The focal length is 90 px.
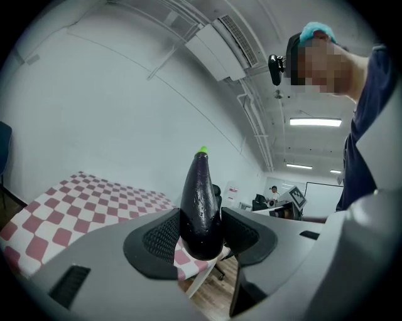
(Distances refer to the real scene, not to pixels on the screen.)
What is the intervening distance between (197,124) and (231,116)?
3.821ft

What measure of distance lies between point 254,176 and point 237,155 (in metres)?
2.035

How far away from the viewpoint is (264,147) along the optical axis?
9.134 feet

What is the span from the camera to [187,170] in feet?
4.637

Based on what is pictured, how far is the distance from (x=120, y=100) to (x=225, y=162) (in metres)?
2.086

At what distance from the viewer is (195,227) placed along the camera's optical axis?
9.0 cm

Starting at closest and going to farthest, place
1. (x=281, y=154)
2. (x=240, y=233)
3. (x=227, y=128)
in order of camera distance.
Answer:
(x=240, y=233)
(x=227, y=128)
(x=281, y=154)

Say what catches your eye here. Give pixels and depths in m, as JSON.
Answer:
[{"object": "eggplant", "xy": [200, 207], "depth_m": 0.101}]

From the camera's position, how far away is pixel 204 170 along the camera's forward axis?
0.419ft

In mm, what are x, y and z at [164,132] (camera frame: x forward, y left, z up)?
(1125, 441, 366)

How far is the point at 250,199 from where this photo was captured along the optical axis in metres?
3.811

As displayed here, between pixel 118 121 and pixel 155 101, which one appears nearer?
pixel 118 121

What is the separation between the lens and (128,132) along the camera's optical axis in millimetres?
841

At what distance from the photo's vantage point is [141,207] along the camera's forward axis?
0.620 m

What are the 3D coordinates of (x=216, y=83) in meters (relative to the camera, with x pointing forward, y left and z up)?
(1.683, -0.353, 1.660)

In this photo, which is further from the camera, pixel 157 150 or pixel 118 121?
pixel 157 150

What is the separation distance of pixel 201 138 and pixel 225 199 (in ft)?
4.877

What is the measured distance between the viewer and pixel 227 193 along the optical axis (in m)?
2.096
